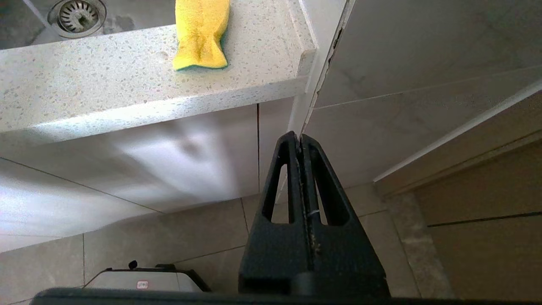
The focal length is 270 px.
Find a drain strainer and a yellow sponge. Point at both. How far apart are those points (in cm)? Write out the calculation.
Drain strainer: pixel (76, 17), depth ≈ 62.8 cm
Yellow sponge: pixel (202, 15), depth ≈ 30.6 cm
Gap across the image ≈ 41.2 cm
Depth gap = 62.8 − 30.6 = 32.2 cm
Distance = √(gap across the image² + depth gap²) = √(41.2² + 32.2²) = 52.3 cm
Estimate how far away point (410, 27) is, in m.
0.243
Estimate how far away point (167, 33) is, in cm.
32.1
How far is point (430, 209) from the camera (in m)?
1.101
